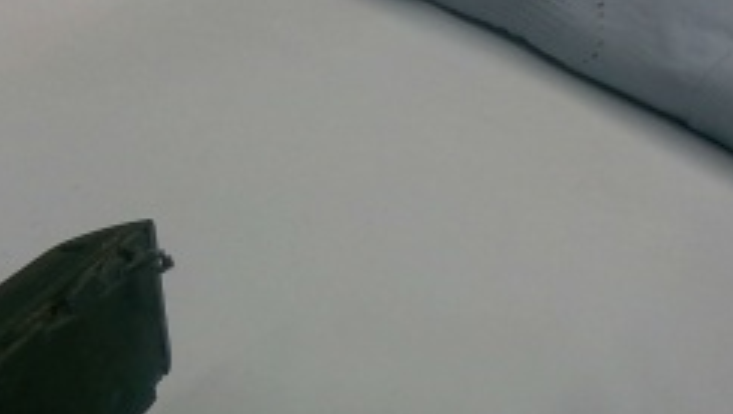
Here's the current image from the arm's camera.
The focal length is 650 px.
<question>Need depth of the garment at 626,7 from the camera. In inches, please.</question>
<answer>Roughly 11.4 in.</answer>
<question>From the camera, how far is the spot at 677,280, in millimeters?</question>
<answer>Roughly 210 mm.</answer>
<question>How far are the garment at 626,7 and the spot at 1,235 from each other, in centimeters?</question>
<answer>Roughly 26.3 cm.</answer>
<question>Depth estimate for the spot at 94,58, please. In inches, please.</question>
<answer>Roughly 11.8 in.</answer>
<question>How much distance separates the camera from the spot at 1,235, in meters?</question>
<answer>Roughly 0.214 m.</answer>
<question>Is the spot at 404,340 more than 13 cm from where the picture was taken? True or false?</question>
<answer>True.</answer>
